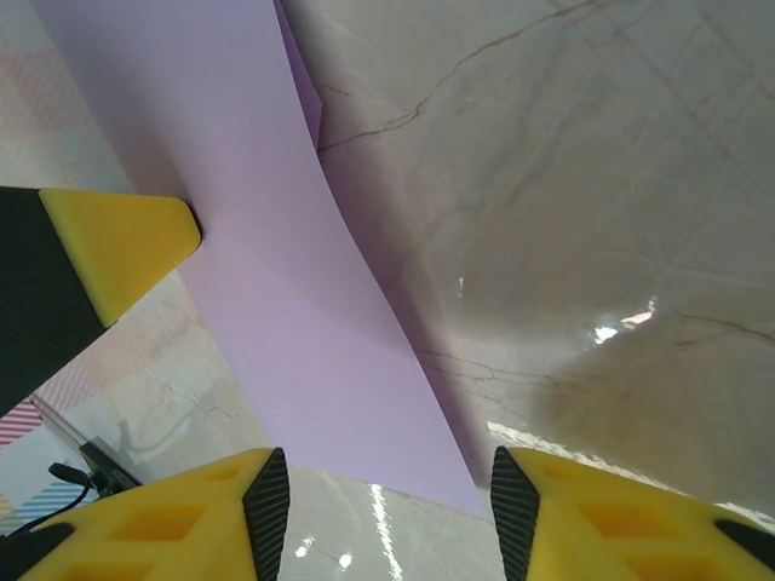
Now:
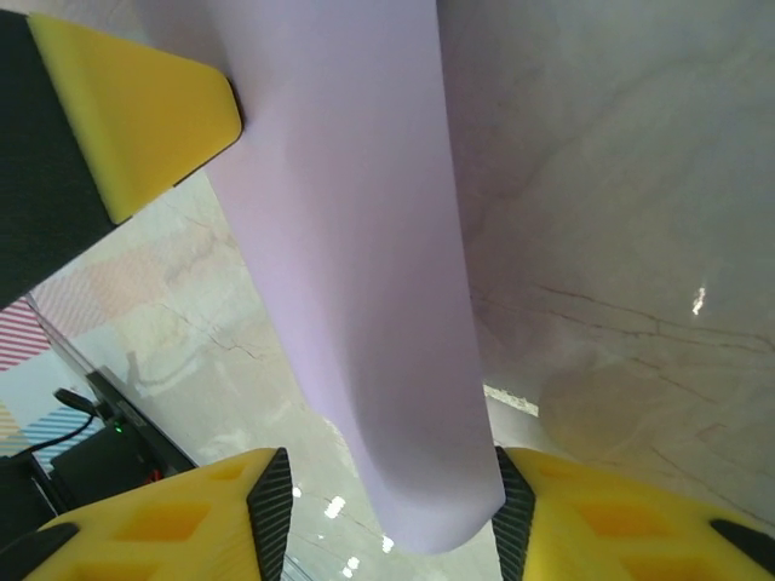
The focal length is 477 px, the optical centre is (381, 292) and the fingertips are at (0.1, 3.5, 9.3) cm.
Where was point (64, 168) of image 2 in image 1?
[66, 288]
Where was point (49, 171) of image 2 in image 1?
[54, 292]
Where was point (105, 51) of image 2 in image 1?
[94, 201]
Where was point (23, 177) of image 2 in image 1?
[36, 298]
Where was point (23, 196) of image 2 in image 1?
[36, 312]
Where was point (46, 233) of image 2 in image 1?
[54, 340]
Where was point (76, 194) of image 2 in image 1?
[76, 308]
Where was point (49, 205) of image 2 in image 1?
[55, 316]
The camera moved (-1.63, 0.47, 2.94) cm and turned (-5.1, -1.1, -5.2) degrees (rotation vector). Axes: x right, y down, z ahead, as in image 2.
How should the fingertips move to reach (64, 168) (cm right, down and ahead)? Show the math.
Match in image 1: (66, 288)
Lens distortion: small
With the camera's turn undone = (66, 288) rotated by (5.1, 1.1, 5.2) degrees = (80, 218)
Disparity in y = 218 − 168 = 50 px
Pixels from centre = 218 − 292 = -74 px
Depth = (focal length × move down − pixels from centre × move ahead) ÷ disparity = (477 × 0.47 − (-74) × 2.94) ÷ 50 = (224.19 − (-217.56)) ÷ 50 = 441.75 ÷ 50 = 8.8 cm
Right of the camera = (x − centre x) × depth ÷ focal length = (64 − 381) × 8.8 ÷ 477 = -5.8 cm
Down from the camera = (y − centre y) × depth ÷ focal length = (168 − 292) × 8.8 ÷ 477 = -2.3 cm
Offset = (right, down, depth) − fingertips = (-5.8, -2.3, 8.8) − (0.1, 3.5, 9.3) = (-5.9, -5.8, -0.5) cm
If I closed now, would that point be between the fingertips? no
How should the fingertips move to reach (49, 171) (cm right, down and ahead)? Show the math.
Match in image 1: (54, 292)
Lens distortion: small
With the camera's turn undone = (54, 292) rotated by (5.1, 1.1, 5.2) degrees = (68, 221)
Disparity in y = 221 − 171 = 50 px
Pixels from centre = 221 − 292 = -71 px
Depth = (focal length × move down − pixels from centre × move ahead) ÷ disparity = (477 × 0.47 − (-71) × 2.94) ÷ 50 = (224.19 − (-208.74)) ÷ 50 = 432.93 ÷ 50 = 8.7 cm
Right of the camera = (x − centre x) × depth ÷ focal length = (49 − 381) × 8.7 ÷ 477 = -6.1 cm
Down from the camera = (y − centre y) × depth ÷ focal length = (171 − 292) × 8.7 ÷ 477 = -2.2 cm
Offset = (right, down, depth) − fingertips = (-6.1, -2.2, 8.7) − (0.1, 3.5, 9.3) = (-6.2, -5.7, -0.6) cm
If I closed now, would that point be between the fingertips? no
